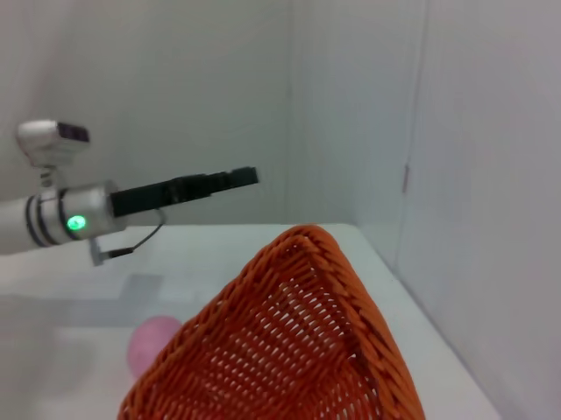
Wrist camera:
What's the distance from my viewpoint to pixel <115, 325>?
65.6 centimeters
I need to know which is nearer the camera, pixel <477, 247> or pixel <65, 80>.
pixel <477, 247>
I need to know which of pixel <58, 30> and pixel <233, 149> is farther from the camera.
pixel <233, 149>
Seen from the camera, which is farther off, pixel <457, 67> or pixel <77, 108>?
pixel <77, 108>
